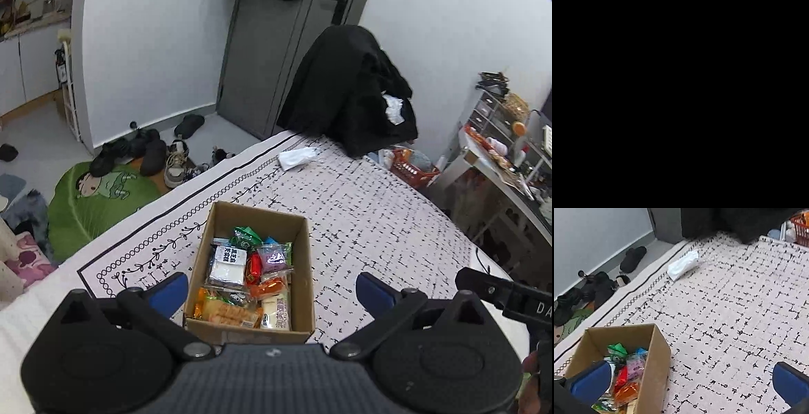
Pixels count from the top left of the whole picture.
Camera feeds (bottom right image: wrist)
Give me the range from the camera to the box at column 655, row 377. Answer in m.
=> 0.389 meters
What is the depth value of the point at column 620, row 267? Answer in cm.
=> 160.1 centimeters
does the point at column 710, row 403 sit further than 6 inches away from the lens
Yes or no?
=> Yes
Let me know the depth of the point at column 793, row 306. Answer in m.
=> 0.503 meters
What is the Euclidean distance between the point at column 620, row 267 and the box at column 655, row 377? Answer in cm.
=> 132.3 centimeters
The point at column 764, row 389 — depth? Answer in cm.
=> 38.4 centimeters
